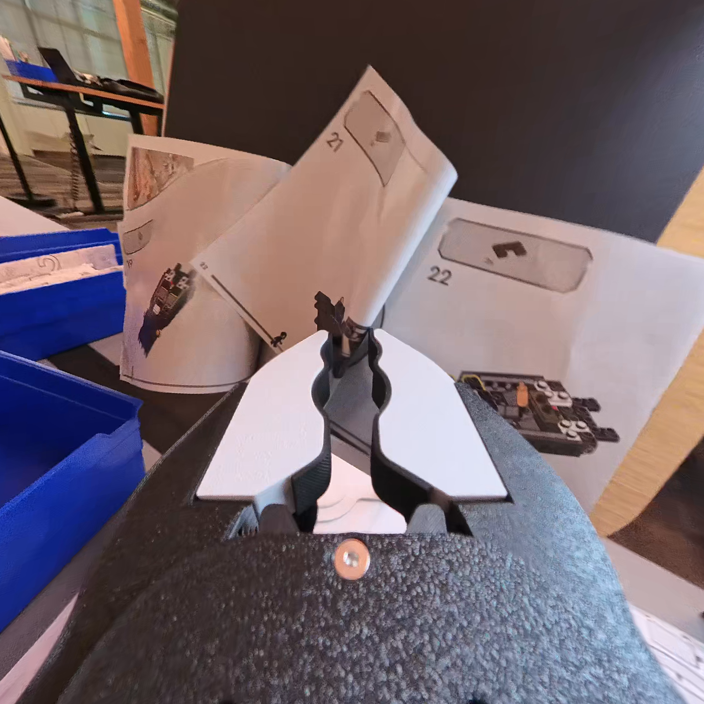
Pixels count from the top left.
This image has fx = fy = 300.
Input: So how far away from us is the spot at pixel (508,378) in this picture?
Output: Its depth is about 12 centimeters.
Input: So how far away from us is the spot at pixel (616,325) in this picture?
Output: Its depth is about 11 centimeters.
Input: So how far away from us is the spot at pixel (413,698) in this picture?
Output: Its depth is about 4 centimeters.
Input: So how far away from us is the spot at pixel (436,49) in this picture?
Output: Its depth is about 13 centimeters.
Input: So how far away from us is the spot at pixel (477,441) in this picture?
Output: Its depth is about 8 centimeters.
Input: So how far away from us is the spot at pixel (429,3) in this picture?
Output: Its depth is about 13 centimeters.
